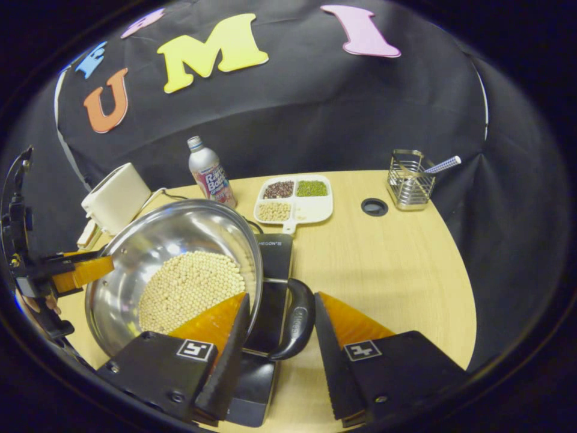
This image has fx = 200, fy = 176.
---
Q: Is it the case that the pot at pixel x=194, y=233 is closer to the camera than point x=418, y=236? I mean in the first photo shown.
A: Yes.
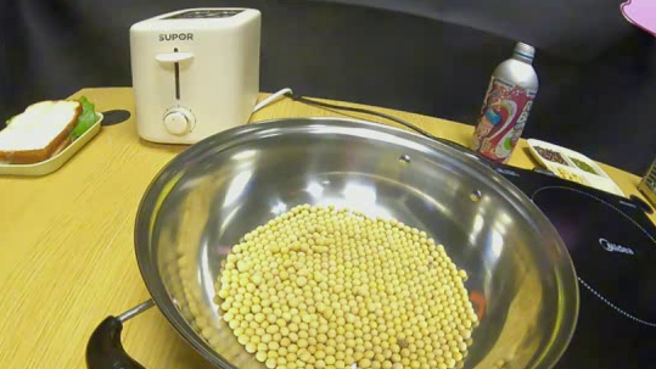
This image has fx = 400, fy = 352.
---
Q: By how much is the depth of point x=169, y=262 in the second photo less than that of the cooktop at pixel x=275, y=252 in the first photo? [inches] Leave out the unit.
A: 2.7
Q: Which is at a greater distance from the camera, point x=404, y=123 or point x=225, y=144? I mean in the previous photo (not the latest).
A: point x=225, y=144
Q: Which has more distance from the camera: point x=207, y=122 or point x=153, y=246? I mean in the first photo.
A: point x=207, y=122
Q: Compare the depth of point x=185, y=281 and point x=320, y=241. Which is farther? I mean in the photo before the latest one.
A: point x=320, y=241
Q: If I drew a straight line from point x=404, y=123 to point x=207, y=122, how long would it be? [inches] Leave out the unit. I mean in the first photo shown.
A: 23.6
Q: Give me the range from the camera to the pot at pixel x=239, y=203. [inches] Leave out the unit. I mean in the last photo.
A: 10.8
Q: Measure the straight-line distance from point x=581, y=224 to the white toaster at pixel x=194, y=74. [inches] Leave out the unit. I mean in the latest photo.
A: 15.6
